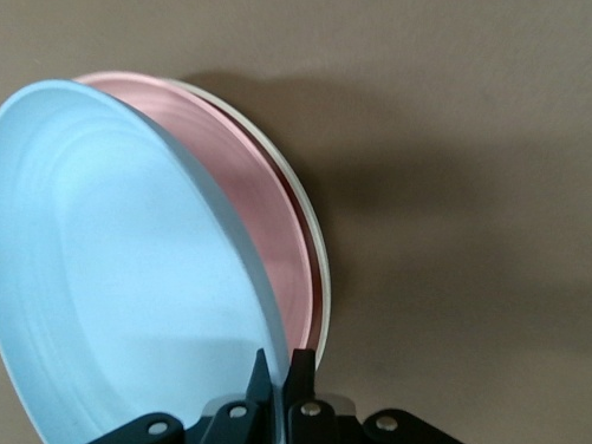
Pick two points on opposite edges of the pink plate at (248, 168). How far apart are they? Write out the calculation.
Real size ≈ 13.2 cm
Edges: (144, 75), (329, 307)
Size in pixels = √((329 − 144)² + (307 − 75)²) = 297 px
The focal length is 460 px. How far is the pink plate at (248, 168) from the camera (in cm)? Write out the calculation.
Depth = focal length × real size ÷ size in pixels = 460 × 13.2 ÷ 297 = 20.4 cm
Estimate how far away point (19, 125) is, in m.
0.189
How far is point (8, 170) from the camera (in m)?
0.207
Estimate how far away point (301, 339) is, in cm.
19.6
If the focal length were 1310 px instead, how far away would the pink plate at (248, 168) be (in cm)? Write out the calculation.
Depth = focal length × real size ÷ size in pixels = 1310 × 13.2 ÷ 297 = 58.2 cm
